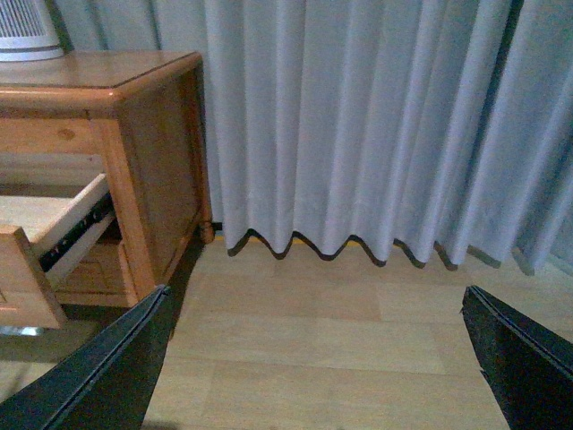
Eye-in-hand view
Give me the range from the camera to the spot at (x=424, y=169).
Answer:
88.2 cm
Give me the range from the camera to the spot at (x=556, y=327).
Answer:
78.6 cm
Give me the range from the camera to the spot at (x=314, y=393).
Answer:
64.6 cm
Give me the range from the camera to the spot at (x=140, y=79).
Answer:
50.4 cm
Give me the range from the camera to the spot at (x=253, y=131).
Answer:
82.3 cm
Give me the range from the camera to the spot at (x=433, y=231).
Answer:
91.8 cm
